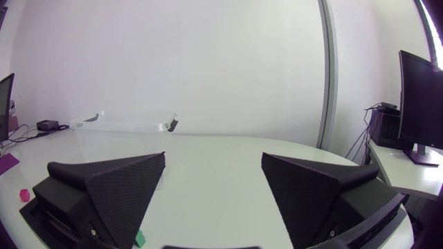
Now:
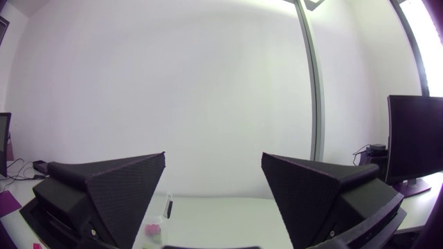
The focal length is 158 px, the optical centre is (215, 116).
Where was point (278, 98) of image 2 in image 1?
[289, 37]
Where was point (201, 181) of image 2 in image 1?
[210, 117]
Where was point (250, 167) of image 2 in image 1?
[261, 104]
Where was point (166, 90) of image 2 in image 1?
[175, 25]
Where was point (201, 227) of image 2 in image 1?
[208, 160]
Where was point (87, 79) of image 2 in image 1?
[93, 27]
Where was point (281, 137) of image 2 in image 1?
[293, 76]
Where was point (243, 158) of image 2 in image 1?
[254, 93]
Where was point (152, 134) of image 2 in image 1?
[159, 68]
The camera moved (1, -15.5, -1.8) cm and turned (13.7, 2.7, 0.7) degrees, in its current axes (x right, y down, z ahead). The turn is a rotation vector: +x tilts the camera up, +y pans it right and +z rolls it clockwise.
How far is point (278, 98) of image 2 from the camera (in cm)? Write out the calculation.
Match in image 1: (289, 37)
Lens distortion: too large to triangulate
Estimated depth ≈ 86.3 cm
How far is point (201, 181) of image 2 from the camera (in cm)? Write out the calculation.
Match in image 1: (210, 117)
Lens distortion: too large to triangulate
Estimated depth ≈ 79.8 cm
